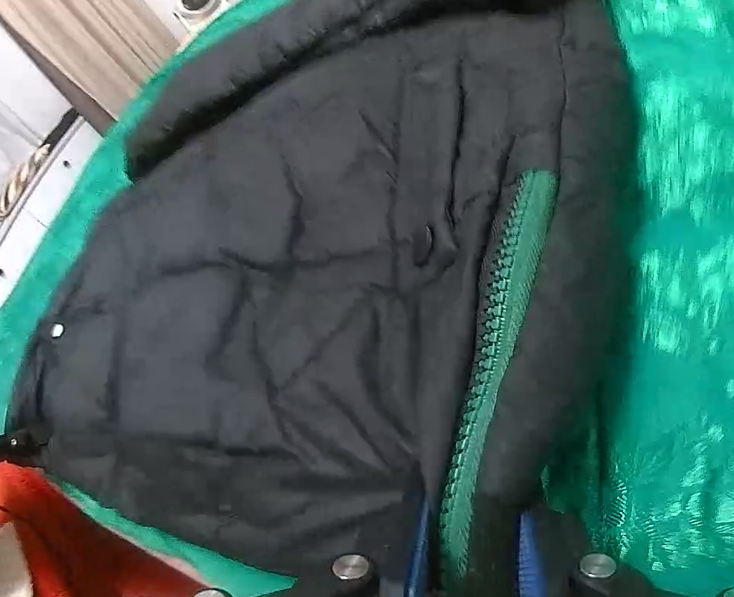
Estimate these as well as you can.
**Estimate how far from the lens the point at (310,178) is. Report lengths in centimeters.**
23.1 centimetres

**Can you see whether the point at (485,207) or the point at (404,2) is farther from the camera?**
the point at (404,2)

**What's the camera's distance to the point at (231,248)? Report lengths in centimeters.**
23.9 centimetres

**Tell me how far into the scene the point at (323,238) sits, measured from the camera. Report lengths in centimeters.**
20.8 centimetres

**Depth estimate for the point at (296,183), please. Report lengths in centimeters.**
23.5 centimetres

